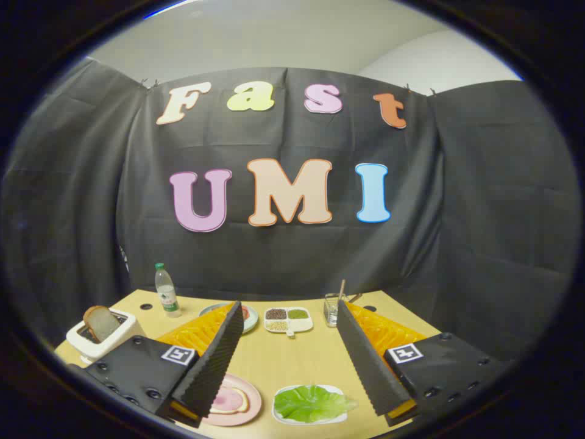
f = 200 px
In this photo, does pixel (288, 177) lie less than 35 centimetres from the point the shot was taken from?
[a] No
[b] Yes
a

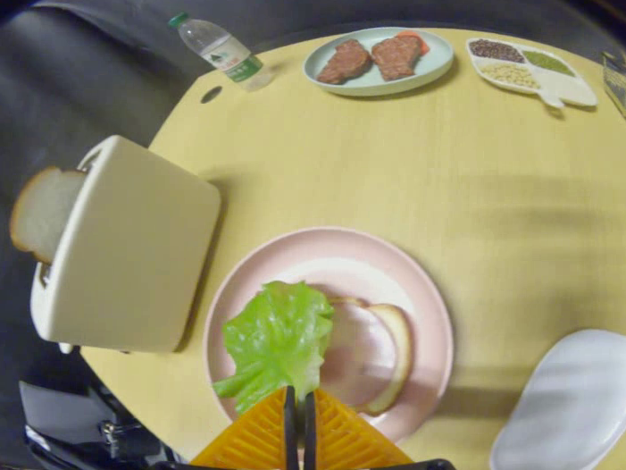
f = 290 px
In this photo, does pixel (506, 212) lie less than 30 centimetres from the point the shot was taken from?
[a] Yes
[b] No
a

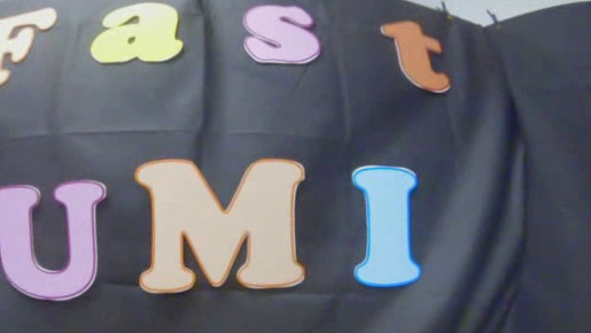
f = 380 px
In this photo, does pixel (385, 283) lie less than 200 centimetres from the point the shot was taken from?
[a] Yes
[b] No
a

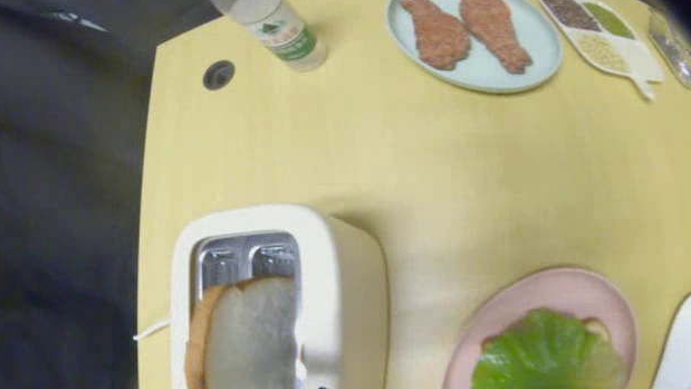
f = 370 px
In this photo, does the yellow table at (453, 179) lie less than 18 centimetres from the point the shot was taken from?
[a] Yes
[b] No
b

